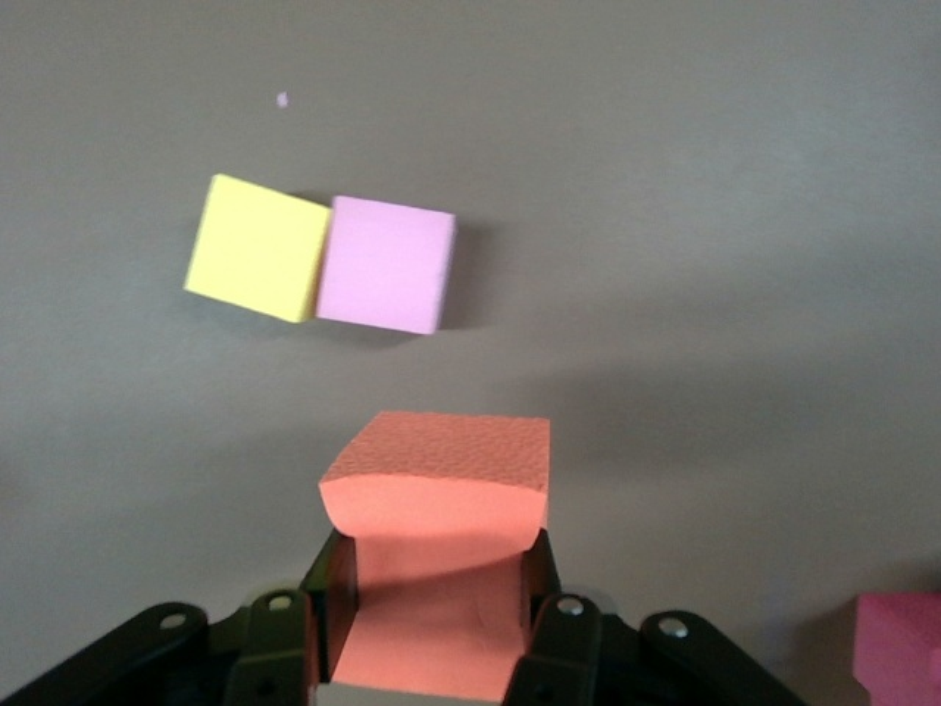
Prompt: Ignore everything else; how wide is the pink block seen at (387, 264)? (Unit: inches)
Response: 2.5 in

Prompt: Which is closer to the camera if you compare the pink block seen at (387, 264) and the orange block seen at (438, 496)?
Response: The orange block

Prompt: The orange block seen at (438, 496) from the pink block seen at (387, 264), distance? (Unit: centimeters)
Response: 17.4 cm

